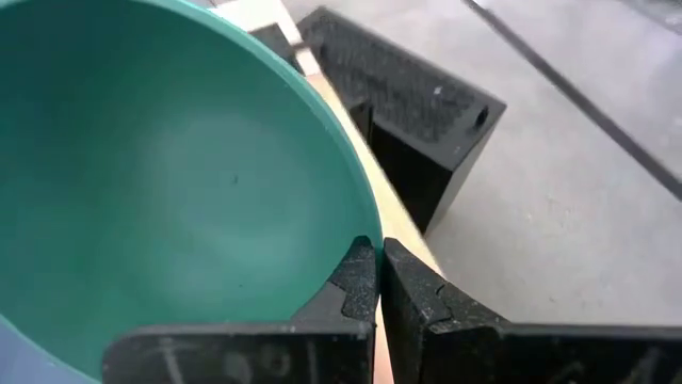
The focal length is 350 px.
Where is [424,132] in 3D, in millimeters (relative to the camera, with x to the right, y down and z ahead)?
(175, -137, 769)

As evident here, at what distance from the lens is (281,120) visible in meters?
0.114

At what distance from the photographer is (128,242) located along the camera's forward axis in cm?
14.3

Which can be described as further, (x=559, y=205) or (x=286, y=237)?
(x=559, y=205)

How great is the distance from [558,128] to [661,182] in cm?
42.4

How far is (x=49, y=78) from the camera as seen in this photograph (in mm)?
107

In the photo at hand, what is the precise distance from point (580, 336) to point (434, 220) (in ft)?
3.370

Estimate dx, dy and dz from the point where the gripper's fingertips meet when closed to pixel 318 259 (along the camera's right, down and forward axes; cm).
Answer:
(-2.1, 0.6, 2.1)

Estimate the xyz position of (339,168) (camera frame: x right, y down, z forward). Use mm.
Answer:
(-2, -8, 111)

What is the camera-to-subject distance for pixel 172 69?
4.34 inches

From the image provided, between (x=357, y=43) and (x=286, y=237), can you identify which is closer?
(x=286, y=237)

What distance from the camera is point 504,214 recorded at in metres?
1.286

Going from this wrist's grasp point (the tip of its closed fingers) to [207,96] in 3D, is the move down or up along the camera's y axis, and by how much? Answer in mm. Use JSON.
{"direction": "up", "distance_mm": 52}

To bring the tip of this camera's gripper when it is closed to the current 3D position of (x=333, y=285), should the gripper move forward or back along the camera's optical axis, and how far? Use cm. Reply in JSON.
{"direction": "back", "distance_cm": 3.6}

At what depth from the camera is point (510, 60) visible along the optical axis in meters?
1.664

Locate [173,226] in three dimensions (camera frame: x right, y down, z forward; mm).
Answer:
(-73, 14, 145)

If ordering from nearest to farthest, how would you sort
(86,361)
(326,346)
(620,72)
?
(326,346)
(86,361)
(620,72)

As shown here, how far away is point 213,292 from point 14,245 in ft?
0.233

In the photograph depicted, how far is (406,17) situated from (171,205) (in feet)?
6.427

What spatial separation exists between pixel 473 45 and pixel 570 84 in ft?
1.592

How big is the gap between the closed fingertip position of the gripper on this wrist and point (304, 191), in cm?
3.6

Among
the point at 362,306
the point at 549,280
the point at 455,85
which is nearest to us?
the point at 362,306

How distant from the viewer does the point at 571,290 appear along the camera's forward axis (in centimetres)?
115.5

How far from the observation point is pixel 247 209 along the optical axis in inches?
5.46

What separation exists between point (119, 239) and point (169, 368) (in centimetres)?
13.0

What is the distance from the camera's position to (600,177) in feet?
4.456

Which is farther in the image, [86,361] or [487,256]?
[487,256]
